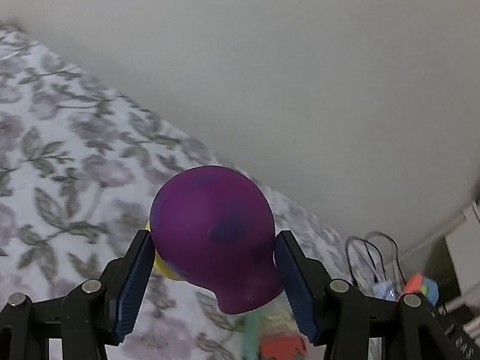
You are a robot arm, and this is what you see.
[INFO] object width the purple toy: 52mm.
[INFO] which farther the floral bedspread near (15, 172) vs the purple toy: The floral bedspread.
